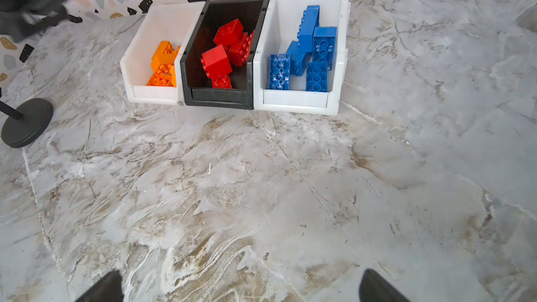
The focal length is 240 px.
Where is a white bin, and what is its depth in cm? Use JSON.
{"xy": [288, 5], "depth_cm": 39.6}
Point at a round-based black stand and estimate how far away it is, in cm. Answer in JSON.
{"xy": [20, 132], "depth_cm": 50.5}
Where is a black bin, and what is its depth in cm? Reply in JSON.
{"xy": [221, 11], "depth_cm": 43.6}
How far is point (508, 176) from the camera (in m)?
0.274
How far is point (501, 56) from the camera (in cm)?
33.9
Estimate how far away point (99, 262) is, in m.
0.350
